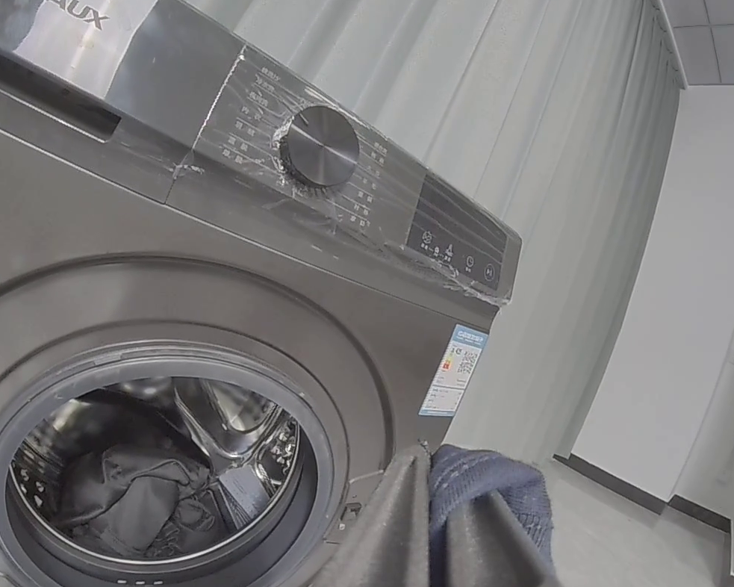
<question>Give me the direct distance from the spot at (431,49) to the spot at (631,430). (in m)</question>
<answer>2.40 meters.</answer>
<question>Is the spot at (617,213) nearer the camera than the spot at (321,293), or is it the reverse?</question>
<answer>The spot at (321,293).</answer>
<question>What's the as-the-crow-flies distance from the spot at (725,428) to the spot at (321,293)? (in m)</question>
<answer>2.80 meters.</answer>
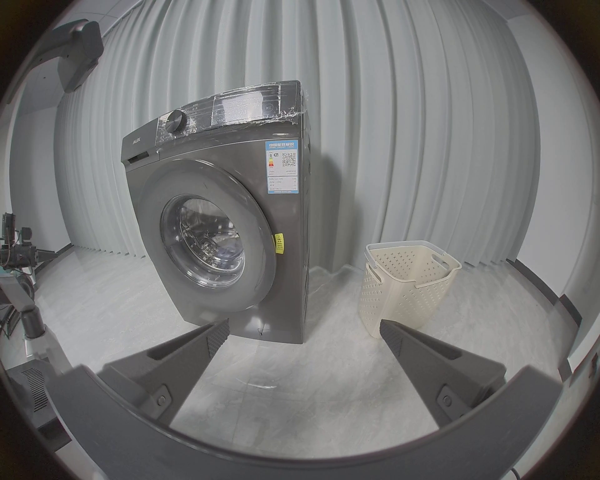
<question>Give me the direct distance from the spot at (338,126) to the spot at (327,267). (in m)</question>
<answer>0.83 meters.</answer>
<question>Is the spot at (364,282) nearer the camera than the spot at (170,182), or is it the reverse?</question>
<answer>The spot at (170,182).</answer>
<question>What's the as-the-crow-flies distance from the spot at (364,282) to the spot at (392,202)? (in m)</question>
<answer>0.51 meters.</answer>
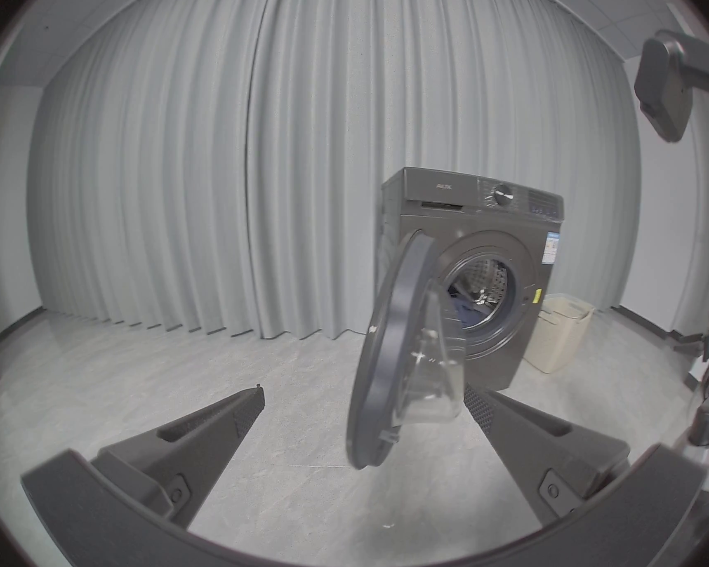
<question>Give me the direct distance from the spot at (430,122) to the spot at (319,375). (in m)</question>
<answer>1.37 meters.</answer>
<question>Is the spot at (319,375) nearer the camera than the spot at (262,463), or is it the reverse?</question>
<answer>The spot at (262,463).</answer>
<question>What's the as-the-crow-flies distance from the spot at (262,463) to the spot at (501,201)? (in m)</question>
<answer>1.08 meters.</answer>
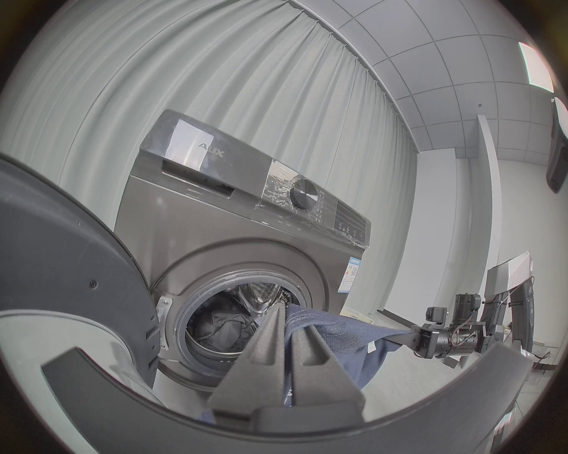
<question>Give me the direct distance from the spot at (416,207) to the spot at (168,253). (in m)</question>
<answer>3.08 meters.</answer>
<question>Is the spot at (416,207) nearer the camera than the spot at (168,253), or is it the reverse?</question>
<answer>The spot at (168,253).</answer>
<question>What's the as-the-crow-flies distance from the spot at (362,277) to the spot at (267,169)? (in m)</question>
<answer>1.61 meters.</answer>
